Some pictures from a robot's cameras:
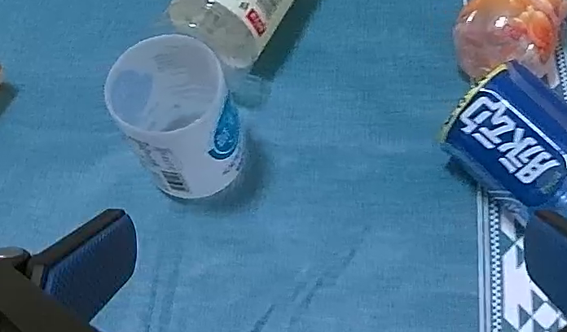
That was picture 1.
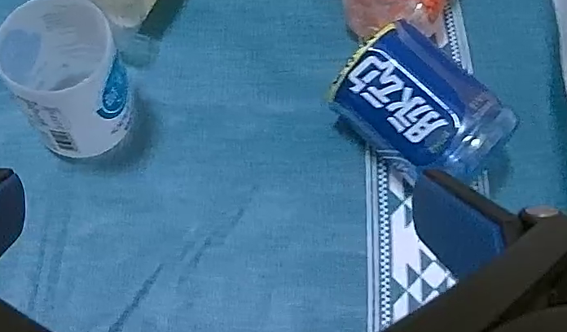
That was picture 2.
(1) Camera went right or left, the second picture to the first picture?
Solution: left
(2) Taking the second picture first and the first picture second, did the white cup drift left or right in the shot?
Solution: right
